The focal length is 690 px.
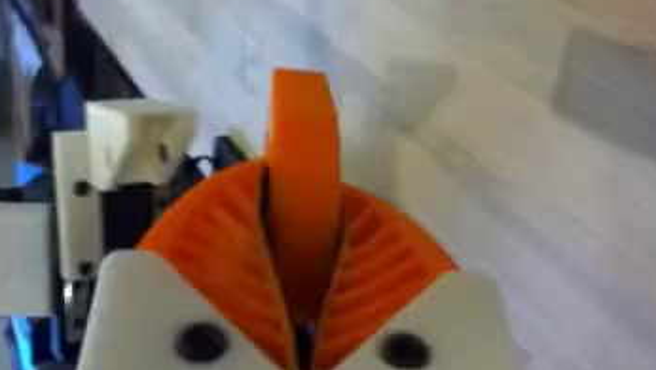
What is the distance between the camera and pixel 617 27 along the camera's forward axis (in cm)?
29.2

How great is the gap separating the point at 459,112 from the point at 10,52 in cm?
153.0

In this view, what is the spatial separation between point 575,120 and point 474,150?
66 millimetres

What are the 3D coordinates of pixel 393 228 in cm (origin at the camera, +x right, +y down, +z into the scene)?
(1.6, 1.1, 17.5)

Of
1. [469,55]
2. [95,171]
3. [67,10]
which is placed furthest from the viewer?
[67,10]

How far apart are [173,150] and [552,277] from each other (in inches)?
7.58

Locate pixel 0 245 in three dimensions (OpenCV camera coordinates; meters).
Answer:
(-0.163, 0.030, 0.339)

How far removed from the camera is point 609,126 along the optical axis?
304 millimetres

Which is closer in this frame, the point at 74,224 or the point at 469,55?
the point at 74,224

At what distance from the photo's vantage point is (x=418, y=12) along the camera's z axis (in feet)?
1.275

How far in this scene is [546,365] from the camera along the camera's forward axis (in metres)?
0.359

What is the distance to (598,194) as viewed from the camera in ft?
1.032

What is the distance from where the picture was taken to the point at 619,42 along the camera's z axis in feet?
0.960

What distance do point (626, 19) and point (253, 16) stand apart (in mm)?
325

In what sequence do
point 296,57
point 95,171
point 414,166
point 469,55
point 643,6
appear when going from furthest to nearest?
point 296,57 > point 414,166 > point 469,55 > point 95,171 > point 643,6

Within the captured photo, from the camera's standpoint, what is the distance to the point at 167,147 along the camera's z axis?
1.030 ft

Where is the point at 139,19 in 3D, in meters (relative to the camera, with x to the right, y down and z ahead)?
(-0.216, -0.189, 0.778)

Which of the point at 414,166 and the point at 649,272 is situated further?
the point at 414,166

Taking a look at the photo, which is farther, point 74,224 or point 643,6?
point 74,224

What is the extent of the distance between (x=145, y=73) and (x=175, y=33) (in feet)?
0.397

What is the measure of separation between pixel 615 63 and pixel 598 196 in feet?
0.194

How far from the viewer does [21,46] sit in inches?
58.78

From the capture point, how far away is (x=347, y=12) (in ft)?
1.454
